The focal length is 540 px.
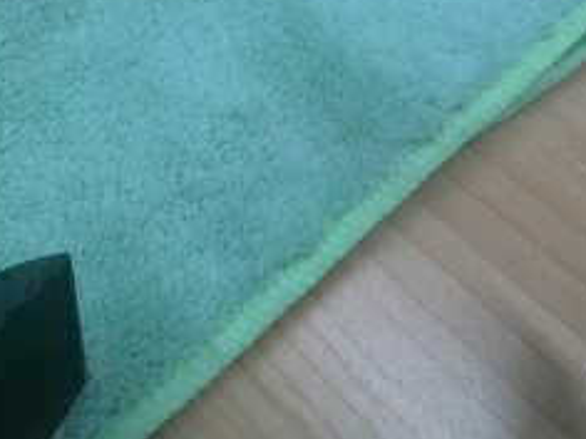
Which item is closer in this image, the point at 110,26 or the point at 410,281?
the point at 410,281

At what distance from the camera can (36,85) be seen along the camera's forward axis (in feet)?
0.399

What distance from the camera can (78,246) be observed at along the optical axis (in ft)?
0.333

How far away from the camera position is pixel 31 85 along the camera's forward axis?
0.398 ft

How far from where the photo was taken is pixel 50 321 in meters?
0.073

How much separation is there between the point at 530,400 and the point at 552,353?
0.011m

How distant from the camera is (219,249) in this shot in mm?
114

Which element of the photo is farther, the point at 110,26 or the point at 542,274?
the point at 110,26

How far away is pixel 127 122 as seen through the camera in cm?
12.8

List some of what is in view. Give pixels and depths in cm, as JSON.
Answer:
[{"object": "brighter green stitched hem", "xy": [351, 224], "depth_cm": 11.6}]

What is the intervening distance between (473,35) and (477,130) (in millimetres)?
27

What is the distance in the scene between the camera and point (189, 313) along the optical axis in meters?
0.108

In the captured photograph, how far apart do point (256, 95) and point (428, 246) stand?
0.054 metres

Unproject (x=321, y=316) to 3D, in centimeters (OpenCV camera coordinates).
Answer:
(0.6, 2.0, 11.2)

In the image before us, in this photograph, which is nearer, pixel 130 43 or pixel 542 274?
pixel 542 274

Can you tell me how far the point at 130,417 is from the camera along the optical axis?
9.9 cm

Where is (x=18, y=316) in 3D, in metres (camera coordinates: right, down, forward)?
(-0.034, 0.012, 0.067)

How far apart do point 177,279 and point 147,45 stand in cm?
6.4
